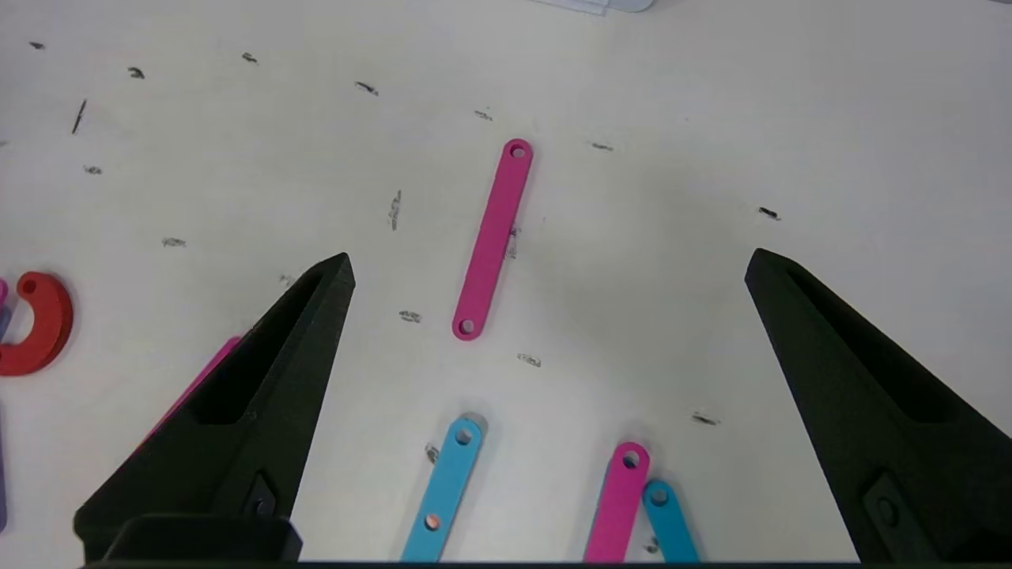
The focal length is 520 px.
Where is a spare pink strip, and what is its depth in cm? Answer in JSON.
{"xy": [492, 239], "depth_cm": 31.1}
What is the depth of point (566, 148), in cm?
32.3
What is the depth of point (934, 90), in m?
0.30
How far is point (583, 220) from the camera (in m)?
0.32
